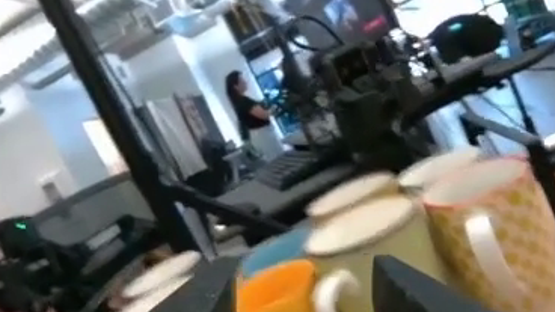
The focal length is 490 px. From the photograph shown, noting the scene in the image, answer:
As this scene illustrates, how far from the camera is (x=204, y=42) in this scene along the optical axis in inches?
214.47

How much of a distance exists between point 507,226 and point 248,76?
16.673ft

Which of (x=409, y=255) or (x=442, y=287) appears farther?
(x=409, y=255)

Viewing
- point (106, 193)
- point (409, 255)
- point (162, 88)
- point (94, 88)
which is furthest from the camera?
point (162, 88)

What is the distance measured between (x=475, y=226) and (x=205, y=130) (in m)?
5.30

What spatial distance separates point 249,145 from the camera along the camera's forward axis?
529.6 centimetres

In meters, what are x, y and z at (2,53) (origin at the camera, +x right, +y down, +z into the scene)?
(-2.573, -0.955, 4.560)

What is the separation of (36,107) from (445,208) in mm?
4954

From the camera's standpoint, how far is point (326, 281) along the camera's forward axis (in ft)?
1.11

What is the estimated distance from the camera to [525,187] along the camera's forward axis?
13.94 inches

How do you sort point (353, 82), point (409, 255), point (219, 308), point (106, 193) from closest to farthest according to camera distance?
point (219, 308) < point (409, 255) < point (353, 82) < point (106, 193)

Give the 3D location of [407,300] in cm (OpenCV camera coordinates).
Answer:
(2.2, 2.5, 8.3)

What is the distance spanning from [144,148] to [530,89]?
205.53 inches

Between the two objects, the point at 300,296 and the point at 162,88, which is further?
the point at 162,88

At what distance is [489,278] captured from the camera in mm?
350

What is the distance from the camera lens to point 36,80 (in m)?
4.68

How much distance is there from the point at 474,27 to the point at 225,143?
3.48 m

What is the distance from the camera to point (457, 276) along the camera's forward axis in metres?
0.41

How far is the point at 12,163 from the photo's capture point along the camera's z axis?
461.8 cm

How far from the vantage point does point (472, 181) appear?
1.369ft

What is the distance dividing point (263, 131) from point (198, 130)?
83.3 centimetres

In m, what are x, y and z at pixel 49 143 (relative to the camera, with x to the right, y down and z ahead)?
(-2.203, -0.113, 4.669)

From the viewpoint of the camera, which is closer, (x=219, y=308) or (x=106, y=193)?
(x=219, y=308)
